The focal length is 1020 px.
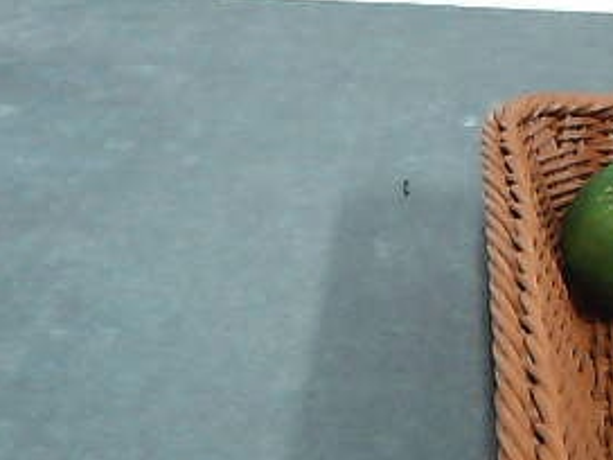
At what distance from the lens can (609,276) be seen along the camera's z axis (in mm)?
324

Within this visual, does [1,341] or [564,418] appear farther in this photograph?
[1,341]

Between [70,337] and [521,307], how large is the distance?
17.8 cm

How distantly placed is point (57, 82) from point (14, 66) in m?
0.039

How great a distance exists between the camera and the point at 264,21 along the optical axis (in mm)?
702

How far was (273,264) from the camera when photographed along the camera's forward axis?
0.416 meters

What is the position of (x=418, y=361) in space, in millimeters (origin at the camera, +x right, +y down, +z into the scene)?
(38, 46, 353)

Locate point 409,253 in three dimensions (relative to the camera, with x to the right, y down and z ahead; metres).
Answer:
(0.042, 0.009, 0.420)

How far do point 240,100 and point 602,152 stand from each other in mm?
240

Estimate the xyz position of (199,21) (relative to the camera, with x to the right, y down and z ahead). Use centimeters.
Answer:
(-6.8, -13.5, 70.2)

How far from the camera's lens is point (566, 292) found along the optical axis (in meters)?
0.343

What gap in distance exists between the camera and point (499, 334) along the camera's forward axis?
0.258m

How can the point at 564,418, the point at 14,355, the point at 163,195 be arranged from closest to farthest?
the point at 564,418
the point at 14,355
the point at 163,195

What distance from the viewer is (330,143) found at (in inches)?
20.57

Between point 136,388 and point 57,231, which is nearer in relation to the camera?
point 136,388

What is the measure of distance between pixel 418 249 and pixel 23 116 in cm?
23.8

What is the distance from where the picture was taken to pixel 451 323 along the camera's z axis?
0.374 meters

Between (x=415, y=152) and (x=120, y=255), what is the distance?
0.160 meters

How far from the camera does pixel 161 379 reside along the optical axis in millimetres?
351

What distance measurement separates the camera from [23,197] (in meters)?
0.474

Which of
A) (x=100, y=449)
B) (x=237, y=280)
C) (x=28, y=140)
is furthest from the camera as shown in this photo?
(x=28, y=140)

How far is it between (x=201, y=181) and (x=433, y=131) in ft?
0.413

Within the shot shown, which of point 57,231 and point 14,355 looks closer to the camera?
point 14,355
